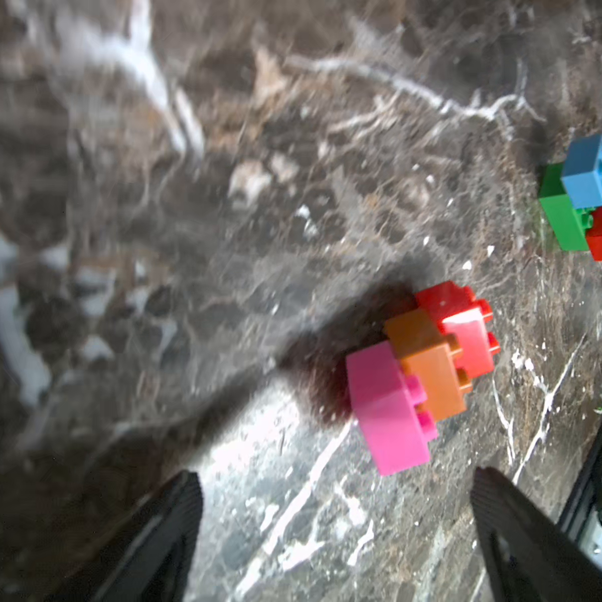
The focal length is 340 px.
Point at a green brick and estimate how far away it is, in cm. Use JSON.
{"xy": [569, 220], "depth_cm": 25.9}
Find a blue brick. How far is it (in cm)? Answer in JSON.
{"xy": [589, 172], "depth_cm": 22.0}
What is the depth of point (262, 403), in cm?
11.9
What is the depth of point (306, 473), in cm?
13.2
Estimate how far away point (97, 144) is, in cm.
8.7
